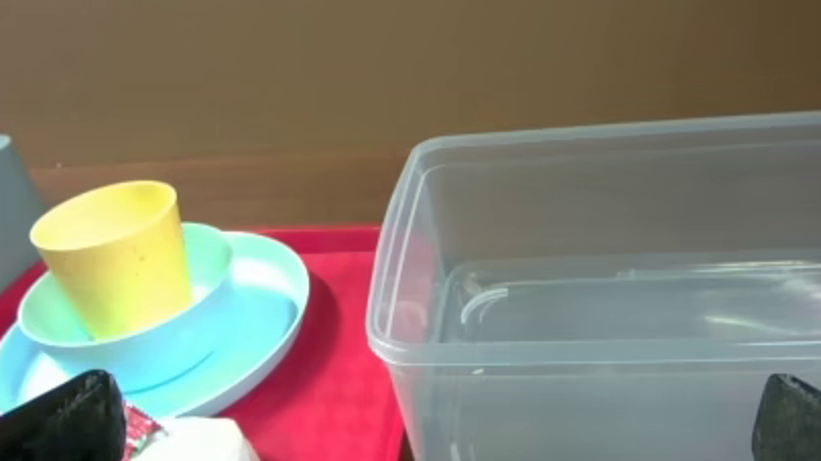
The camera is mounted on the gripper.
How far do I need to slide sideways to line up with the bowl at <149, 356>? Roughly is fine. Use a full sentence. Laterally, the bowl at <149, 356> lies away from the gripper tips by 0.15 m to the left.
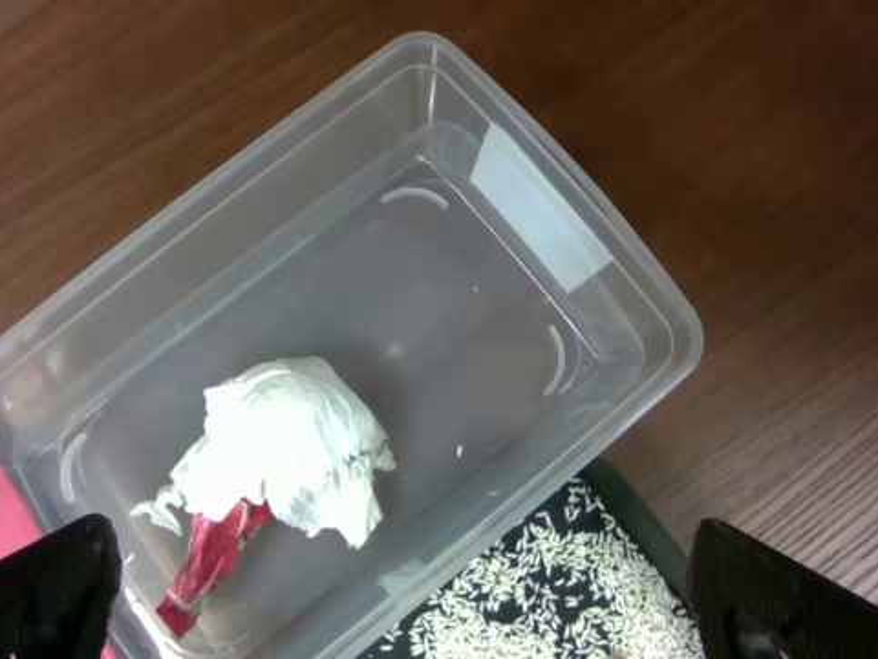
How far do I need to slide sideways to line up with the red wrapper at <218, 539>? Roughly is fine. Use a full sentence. Laterally, the red wrapper at <218, 539> lies away from the gripper tips by 0.09 m to the left.
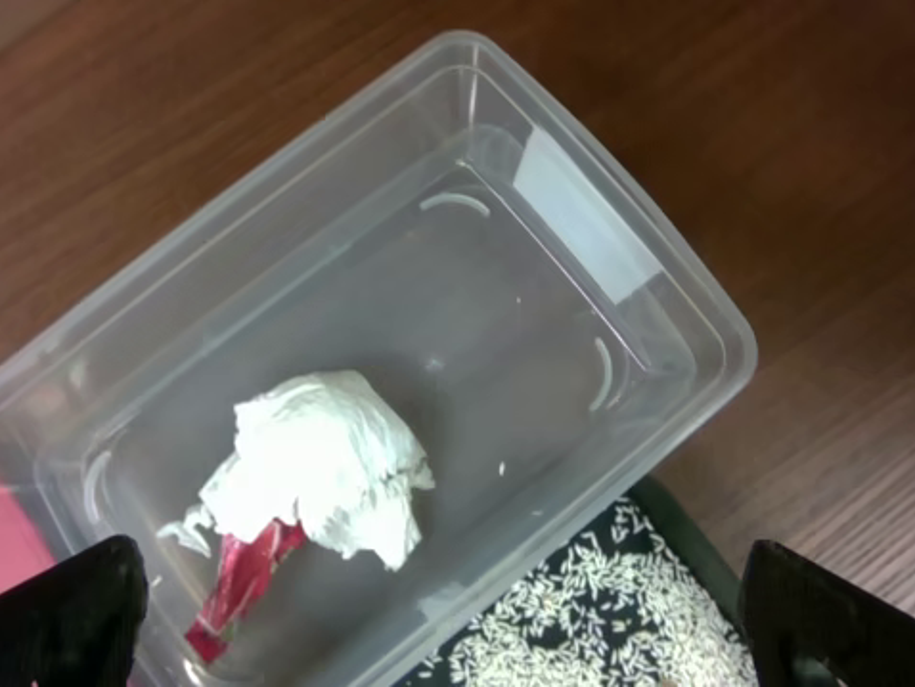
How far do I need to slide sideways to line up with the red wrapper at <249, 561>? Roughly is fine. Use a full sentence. Laterally, the red wrapper at <249, 561> lies away from the gripper tips by 0.09 m to the left.
